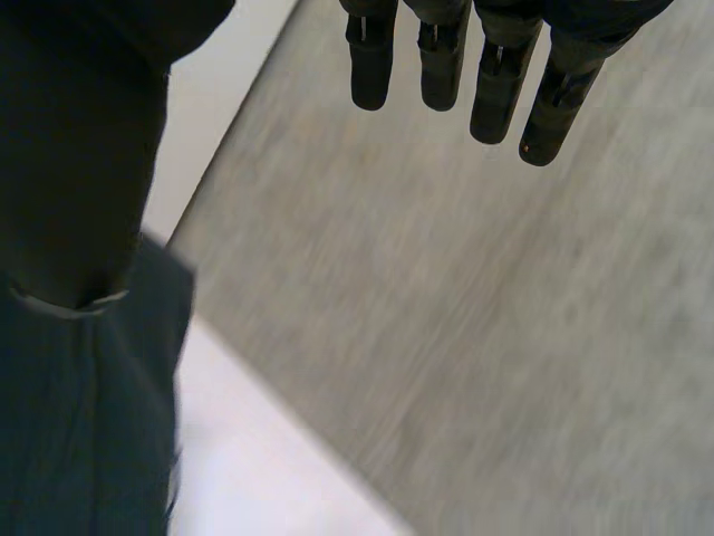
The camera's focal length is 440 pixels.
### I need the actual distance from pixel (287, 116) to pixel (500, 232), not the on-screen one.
443 mm

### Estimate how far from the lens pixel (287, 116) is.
795 mm

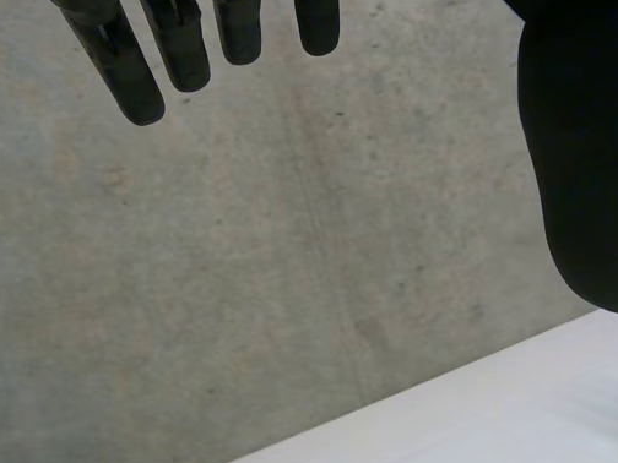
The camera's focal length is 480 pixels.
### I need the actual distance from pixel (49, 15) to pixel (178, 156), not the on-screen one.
237 mm

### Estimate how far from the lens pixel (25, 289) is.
607 mm

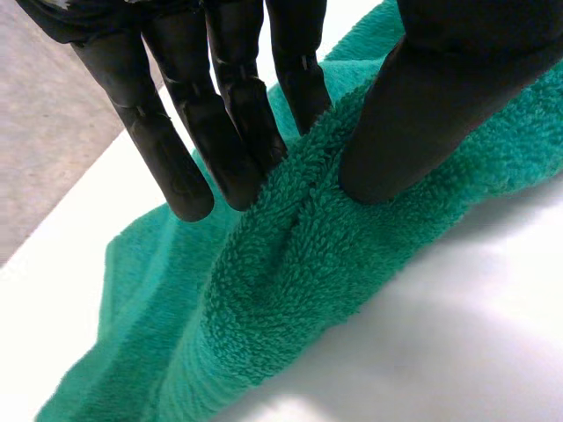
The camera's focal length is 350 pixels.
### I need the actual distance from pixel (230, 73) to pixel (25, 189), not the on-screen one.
484 mm

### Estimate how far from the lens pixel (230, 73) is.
134 mm

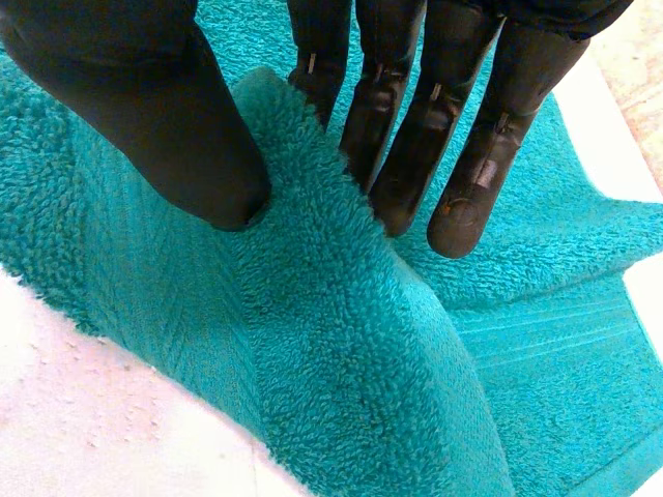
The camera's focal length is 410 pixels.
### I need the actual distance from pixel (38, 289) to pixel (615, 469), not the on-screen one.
261 mm

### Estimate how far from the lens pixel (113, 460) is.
100 mm

